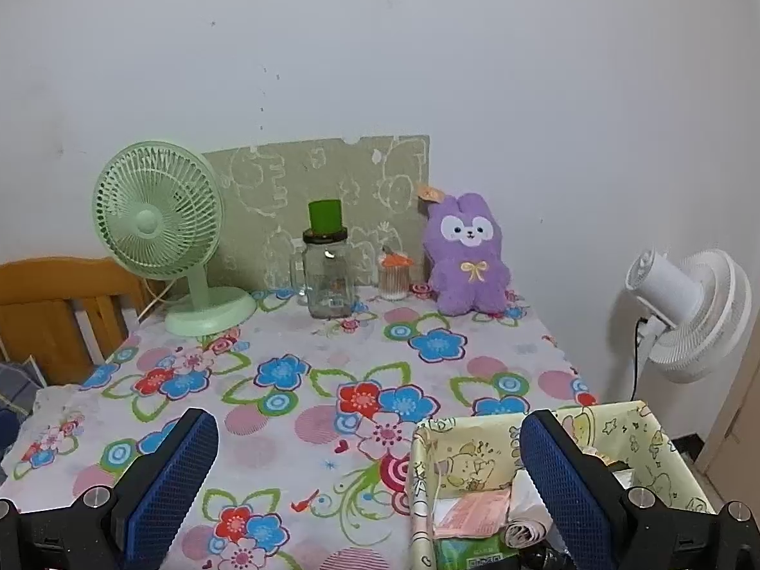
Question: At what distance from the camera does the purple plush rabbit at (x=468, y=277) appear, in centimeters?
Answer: 61.3 cm

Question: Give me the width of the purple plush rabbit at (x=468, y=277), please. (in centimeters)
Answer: 11.8 cm

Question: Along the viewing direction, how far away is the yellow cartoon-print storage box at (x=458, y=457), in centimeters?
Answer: 27.9 cm

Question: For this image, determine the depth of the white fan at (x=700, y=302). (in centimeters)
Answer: 56.1 cm

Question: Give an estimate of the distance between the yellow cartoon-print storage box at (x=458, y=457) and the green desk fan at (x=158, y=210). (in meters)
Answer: 0.478 m

